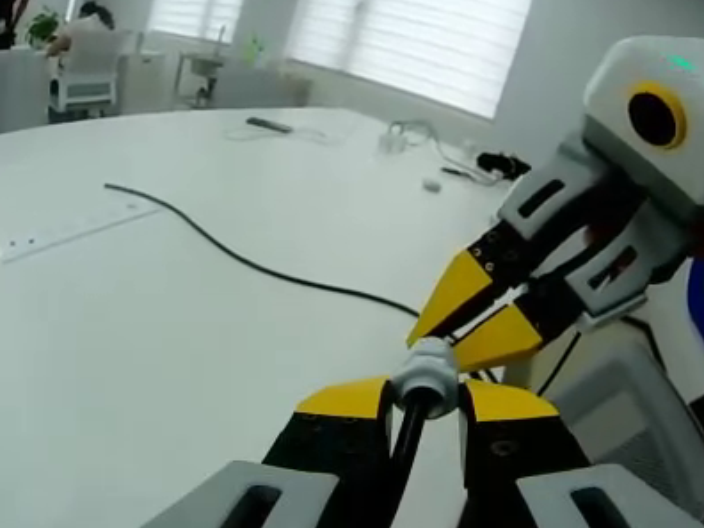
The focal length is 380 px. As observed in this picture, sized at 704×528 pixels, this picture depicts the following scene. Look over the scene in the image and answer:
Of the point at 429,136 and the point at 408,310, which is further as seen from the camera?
the point at 429,136

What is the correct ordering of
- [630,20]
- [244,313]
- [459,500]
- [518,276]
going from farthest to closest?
[630,20] > [244,313] > [459,500] > [518,276]

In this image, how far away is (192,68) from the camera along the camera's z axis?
2752 mm

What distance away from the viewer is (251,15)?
2.771 metres

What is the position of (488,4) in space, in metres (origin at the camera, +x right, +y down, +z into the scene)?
(0.817, -1.662, 1.877)

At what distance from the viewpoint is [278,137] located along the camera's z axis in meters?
1.165

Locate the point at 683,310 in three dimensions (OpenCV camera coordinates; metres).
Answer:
(1.910, 0.363, 1.575)

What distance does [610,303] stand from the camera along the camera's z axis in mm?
125

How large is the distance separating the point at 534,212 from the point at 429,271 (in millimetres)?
483

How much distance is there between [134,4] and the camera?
361.7 cm

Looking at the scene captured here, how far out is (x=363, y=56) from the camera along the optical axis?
242.1 centimetres

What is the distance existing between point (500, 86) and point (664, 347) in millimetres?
1996

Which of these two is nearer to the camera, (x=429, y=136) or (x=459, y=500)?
(x=459, y=500)

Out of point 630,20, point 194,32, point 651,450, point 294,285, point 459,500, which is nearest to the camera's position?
point 651,450

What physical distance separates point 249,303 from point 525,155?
7.092 ft

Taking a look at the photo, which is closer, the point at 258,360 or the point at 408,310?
the point at 258,360

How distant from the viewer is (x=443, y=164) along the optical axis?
1420 millimetres

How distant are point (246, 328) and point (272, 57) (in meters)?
3.025

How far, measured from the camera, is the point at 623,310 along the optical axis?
12.4cm

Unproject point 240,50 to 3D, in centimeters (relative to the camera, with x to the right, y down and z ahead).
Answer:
(-110.2, -187.2, 294.1)

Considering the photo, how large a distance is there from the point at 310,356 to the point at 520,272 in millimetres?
295

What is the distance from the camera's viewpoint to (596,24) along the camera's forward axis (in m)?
1.558

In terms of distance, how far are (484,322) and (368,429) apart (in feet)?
0.263
